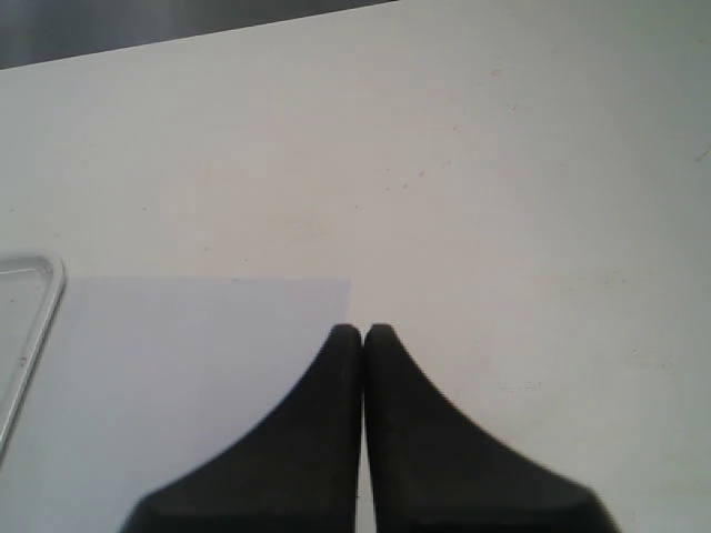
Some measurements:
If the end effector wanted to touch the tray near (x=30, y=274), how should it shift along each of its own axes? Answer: Left: 21.3 cm / down: 7.3 cm / forward: 23.6 cm
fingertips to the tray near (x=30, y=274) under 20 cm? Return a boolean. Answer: False
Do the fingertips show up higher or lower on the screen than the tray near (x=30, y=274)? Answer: Lower
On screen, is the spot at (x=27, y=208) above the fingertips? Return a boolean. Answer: True
